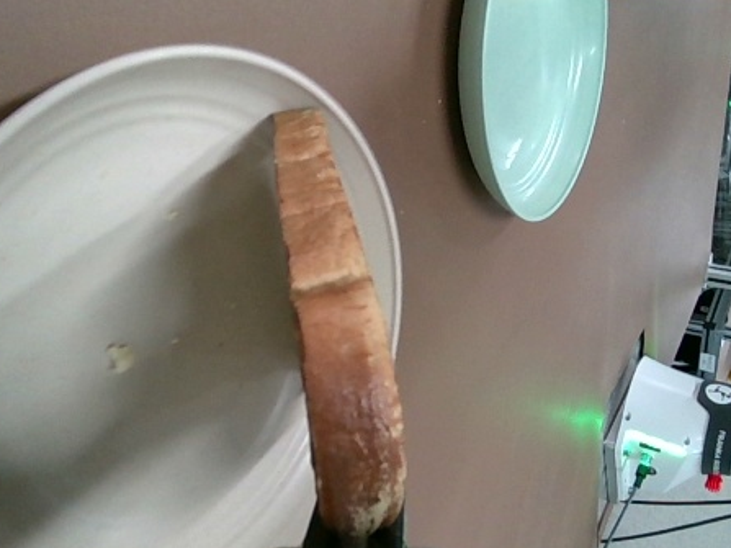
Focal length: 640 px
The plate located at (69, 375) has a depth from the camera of 7 inches.
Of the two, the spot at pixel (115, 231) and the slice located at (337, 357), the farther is the spot at pixel (115, 231).
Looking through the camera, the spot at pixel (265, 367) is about 10 inches away.
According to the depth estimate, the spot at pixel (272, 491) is 10 inches from the camera.
